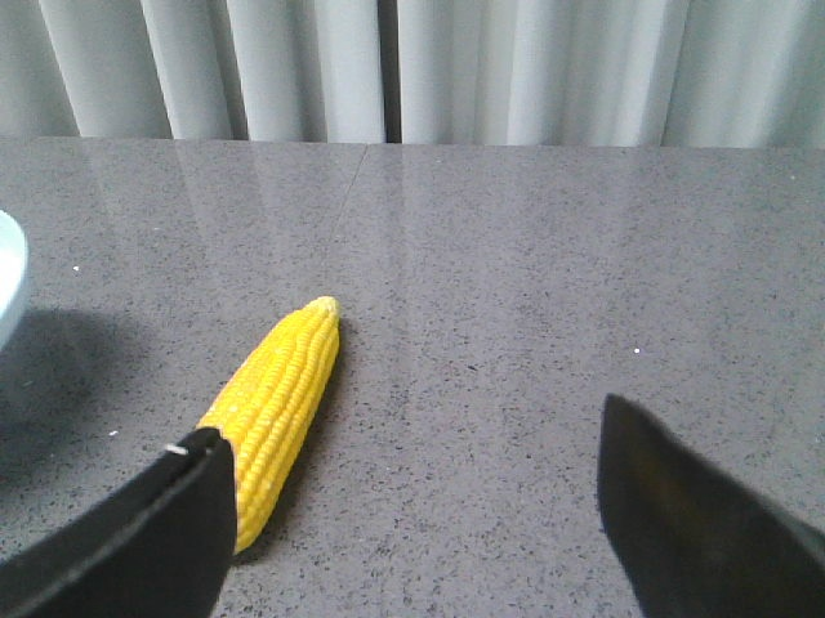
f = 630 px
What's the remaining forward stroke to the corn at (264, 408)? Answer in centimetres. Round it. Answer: ~17 cm
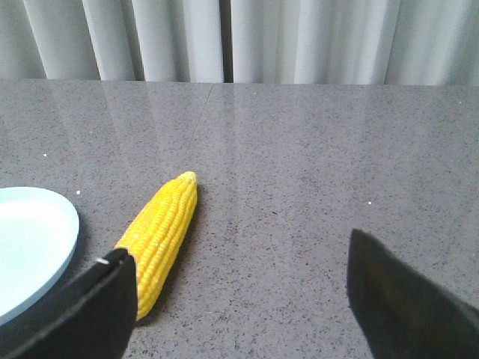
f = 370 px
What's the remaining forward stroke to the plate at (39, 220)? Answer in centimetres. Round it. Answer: ~25 cm
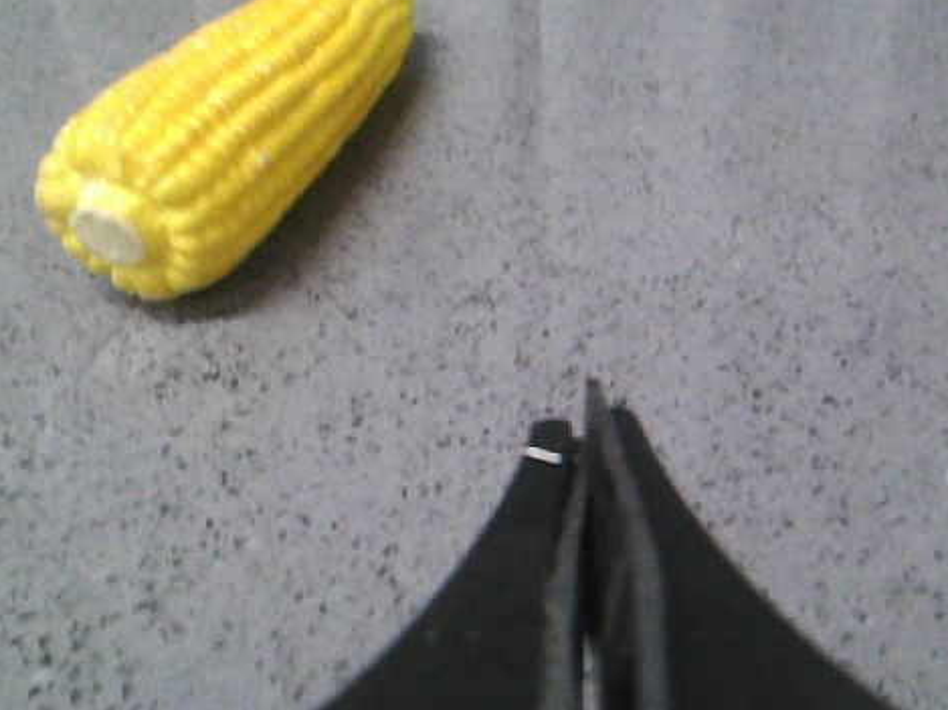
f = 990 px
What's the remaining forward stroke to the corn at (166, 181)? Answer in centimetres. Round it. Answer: ~11 cm
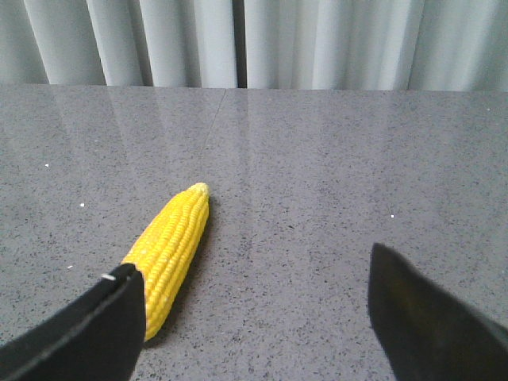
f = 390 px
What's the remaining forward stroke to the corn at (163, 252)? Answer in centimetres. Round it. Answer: ~17 cm
